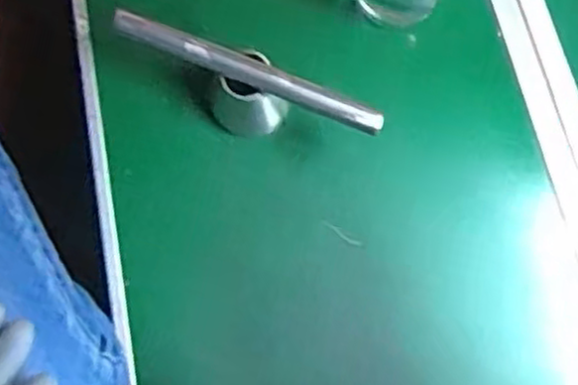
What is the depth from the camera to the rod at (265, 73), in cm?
50.0
